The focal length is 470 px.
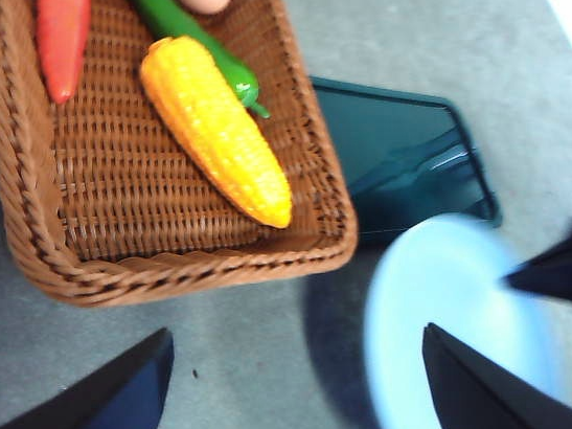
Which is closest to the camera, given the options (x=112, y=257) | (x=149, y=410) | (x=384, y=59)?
(x=149, y=410)

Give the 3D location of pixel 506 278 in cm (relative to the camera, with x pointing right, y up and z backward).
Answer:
(18.7, -5.5, -39.9)

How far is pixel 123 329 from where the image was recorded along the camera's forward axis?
0.273 meters

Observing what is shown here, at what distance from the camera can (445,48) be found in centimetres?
62.9

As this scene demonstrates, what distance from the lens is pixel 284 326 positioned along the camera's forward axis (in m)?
0.328

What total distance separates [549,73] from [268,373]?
29.81 inches

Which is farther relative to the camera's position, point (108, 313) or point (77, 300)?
point (108, 313)

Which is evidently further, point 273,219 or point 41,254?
point 273,219

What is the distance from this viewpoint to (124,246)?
0.278m

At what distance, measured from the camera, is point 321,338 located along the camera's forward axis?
0.341 m

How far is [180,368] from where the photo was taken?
0.280 m

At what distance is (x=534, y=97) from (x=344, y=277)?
0.540 metres

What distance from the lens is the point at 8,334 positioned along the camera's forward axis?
9.57 inches

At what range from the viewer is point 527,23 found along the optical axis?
2.763ft

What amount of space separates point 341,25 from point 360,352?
0.347m

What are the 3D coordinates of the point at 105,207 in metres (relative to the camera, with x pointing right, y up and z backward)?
(-0.106, 0.004, -0.283)

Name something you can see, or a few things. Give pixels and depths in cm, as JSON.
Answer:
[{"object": "wicker basket", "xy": [20, 182], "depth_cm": 21.3}, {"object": "green pepper", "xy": [182, 26], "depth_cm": 33.9}, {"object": "black tray", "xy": [396, 151], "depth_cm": 47.6}, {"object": "red-orange carrot", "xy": [63, 26], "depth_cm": 28.4}, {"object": "corn", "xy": [220, 130], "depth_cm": 29.7}]

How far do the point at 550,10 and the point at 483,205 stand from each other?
2.154 feet
